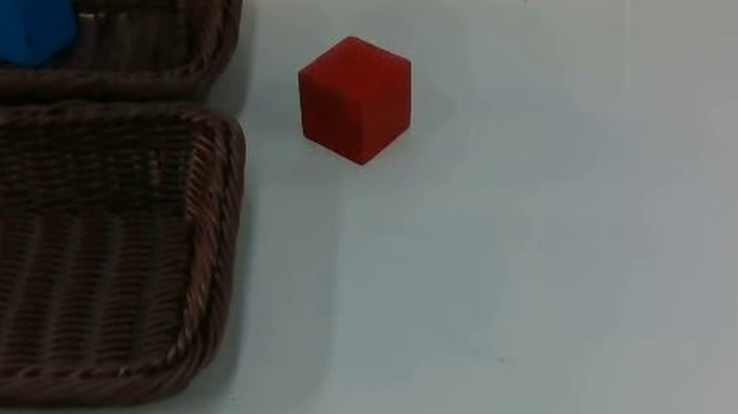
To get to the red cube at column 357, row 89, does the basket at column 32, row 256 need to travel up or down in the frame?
Up
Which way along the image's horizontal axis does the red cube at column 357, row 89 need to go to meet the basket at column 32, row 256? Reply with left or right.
Left
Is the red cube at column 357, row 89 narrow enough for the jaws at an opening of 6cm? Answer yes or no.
No
